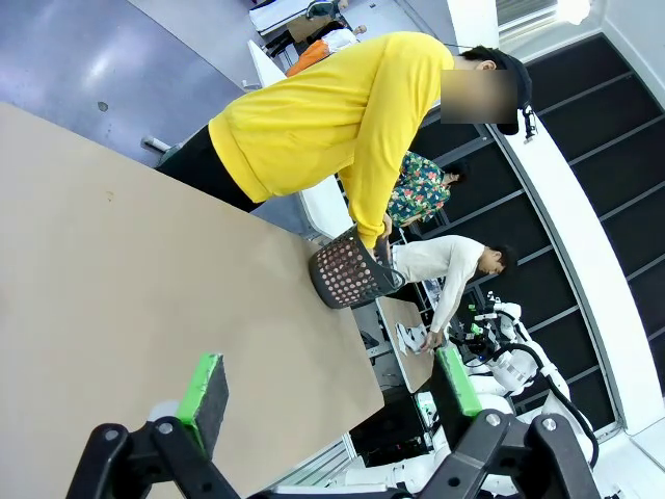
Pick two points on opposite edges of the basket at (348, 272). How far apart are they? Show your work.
Physical size: about 21.7 cm
Opposite edges: (338, 237), (368, 302)
Size in pixels = sqrt((368 - 338)^2 + (302 - 237)^2) = 72 px
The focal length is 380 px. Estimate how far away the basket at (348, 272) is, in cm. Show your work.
Distance from the camera = focal length * physical size / size in pixels = 380 * 21.7 / 72 = 114.5 cm
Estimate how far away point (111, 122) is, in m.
1.776
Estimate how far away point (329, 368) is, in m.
0.962
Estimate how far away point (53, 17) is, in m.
1.466
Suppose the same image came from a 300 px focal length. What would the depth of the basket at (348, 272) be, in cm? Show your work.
Distance from the camera = focal length * physical size / size in pixels = 300 * 21.7 / 72 = 90.4 cm
